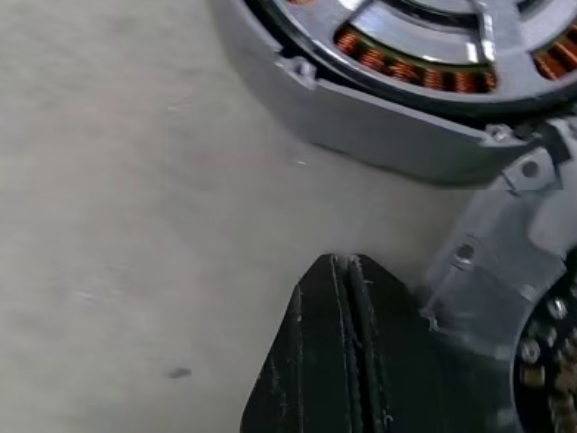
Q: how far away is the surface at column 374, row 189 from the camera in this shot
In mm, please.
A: 108 mm
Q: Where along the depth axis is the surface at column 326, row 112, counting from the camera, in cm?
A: 9.5 cm
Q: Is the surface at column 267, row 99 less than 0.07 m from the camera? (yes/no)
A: no
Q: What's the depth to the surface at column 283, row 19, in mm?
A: 91 mm
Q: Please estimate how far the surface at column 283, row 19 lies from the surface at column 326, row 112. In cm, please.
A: 1.6 cm
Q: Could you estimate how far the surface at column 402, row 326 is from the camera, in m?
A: 0.078 m
